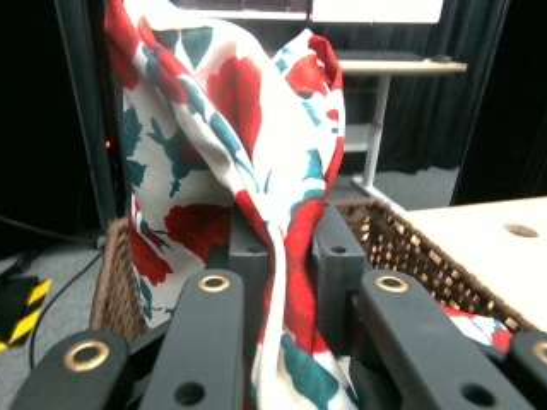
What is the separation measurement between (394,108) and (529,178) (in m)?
0.916

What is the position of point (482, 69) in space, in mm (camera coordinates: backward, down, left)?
(-2277, -799, -1224)

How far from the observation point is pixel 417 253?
12.87 inches

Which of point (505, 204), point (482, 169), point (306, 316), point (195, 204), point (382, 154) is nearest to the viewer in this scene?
point (306, 316)

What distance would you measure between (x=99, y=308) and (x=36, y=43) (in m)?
1.043

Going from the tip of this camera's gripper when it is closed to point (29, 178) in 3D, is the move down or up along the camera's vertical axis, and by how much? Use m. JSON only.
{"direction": "up", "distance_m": 0.092}

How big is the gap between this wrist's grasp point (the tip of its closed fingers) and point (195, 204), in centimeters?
3.1

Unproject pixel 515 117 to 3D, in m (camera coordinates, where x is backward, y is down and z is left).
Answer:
(-1.397, -0.315, -0.862)

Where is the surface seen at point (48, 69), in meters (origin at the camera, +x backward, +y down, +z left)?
(-0.998, -0.385, 0.637)

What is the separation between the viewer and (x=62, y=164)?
44.86 inches

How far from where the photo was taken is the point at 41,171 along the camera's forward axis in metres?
1.121

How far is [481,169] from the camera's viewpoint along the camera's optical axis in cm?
146.4

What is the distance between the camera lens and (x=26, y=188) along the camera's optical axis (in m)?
1.121

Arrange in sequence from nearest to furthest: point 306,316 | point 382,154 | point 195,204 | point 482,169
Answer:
1. point 306,316
2. point 195,204
3. point 482,169
4. point 382,154

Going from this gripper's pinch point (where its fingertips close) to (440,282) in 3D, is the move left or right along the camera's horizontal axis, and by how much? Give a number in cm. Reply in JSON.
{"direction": "right", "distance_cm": 13.2}

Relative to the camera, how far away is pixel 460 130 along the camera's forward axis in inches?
96.24

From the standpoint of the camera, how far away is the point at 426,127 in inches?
92.92

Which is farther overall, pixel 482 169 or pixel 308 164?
pixel 482 169

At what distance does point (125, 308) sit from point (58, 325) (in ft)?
3.273

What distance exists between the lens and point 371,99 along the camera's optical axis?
6.609 feet

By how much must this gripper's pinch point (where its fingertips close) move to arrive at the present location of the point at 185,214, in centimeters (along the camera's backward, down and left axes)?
(-1.7, -0.4, 3.2)

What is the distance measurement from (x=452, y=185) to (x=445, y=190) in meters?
0.109

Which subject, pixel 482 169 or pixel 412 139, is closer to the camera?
pixel 482 169

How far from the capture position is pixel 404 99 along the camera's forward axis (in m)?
2.242

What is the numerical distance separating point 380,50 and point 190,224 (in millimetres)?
2165

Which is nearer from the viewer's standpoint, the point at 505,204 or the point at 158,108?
the point at 158,108

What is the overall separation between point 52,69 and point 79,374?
1196 mm
